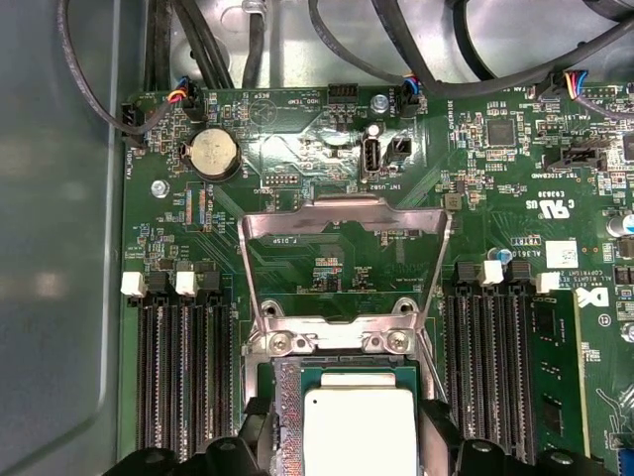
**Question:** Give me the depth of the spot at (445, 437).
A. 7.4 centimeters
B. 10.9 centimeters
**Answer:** B

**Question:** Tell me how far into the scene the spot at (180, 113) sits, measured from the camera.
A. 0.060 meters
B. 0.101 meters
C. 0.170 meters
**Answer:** C

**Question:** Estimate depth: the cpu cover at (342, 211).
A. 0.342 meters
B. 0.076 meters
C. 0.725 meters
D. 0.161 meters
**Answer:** D

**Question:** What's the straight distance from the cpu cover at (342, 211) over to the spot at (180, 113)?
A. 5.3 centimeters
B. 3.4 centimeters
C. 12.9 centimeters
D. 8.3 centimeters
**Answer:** D

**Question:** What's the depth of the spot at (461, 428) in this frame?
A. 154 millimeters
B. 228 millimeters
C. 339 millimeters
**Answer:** A

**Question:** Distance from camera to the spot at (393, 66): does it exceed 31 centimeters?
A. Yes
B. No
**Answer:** B

